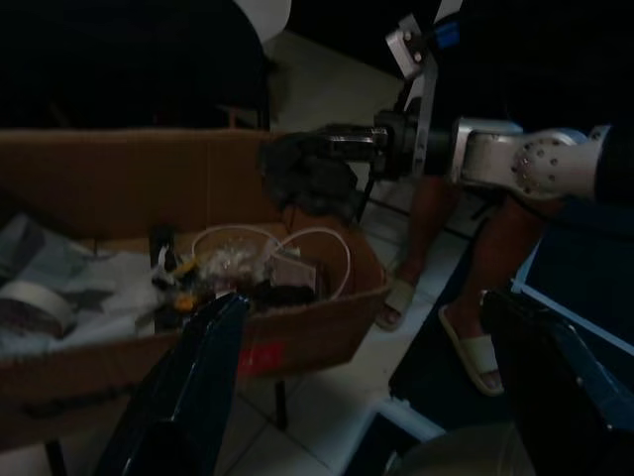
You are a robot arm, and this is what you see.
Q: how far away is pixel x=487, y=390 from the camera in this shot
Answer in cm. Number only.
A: 90.0
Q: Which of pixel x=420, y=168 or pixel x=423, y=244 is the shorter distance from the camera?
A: pixel x=420, y=168
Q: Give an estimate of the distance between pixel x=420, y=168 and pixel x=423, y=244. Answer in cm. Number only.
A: 64.8
